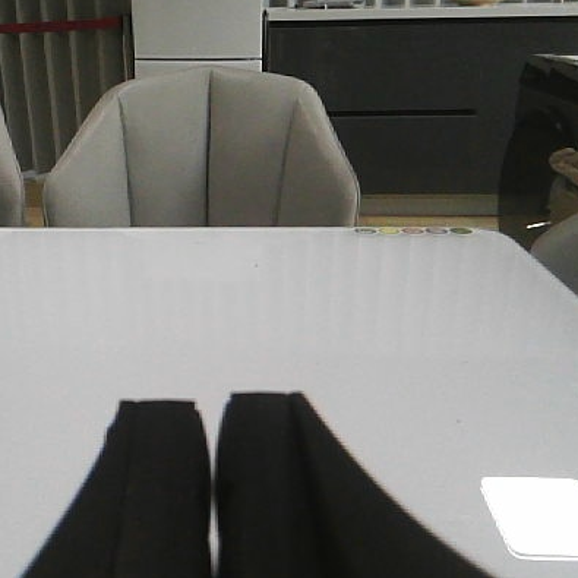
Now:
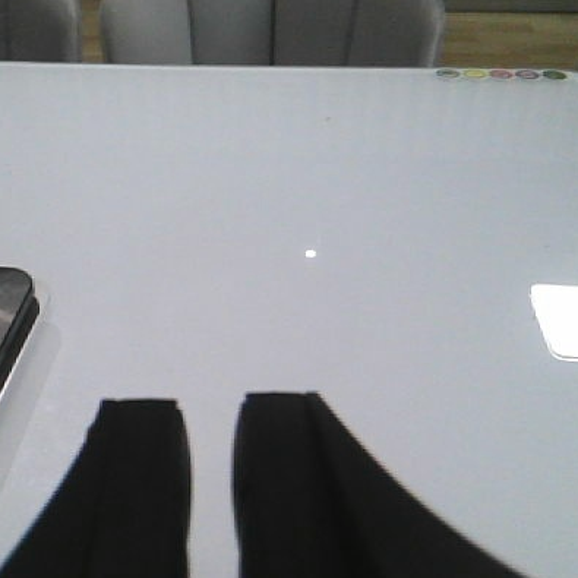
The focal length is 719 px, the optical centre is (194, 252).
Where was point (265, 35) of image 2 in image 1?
[200, 212]
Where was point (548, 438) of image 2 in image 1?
[484, 536]
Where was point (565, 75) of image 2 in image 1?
[471, 230]
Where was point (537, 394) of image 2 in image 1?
[470, 496]
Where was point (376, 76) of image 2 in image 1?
[301, 235]
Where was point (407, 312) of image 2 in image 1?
[337, 426]
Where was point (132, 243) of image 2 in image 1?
[61, 373]
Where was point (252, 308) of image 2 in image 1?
hidden
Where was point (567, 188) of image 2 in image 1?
[481, 320]
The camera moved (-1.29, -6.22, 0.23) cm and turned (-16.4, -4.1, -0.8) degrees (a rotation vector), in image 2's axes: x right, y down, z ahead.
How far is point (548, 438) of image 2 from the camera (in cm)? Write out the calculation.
Match in image 1: (484, 536)
Lens distortion: small
With the camera's turn undone = (484, 536) rotated by (16.4, 4.1, 0.8) degrees = (521, 326)
Parallax in y = 326 - 438 = -112 px
Pixels from centre = 326 - 252 = 74 px
Depth = (focal length * move down - pixels from centre * move ahead) / parallax = (719 * (-6.22) - 74 * 0.23) / (-112) = (-4472.18 - 17.02) / (-112) = -4489.2 / (-112) = 40.1 cm
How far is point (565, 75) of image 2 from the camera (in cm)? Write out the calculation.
Match in image 1: (471, 230)
Lens distortion: small
With the camera's turn undone = (471, 230) rotated by (16.4, 4.1, 0.8) degrees = (550, 17)
Parallax in y = 17 - 75 = -58 px
Pixels from centre = 17 - 252 = -235 px
Depth = (focal length * move down - pixels from centre * move ahead) / parallax = (719 * (-6.22) - (-235) * 0.23) / (-58) = (-4472.18 - (-54.05)) / (-58) = -4418.13 / (-58) = 76.2 cm
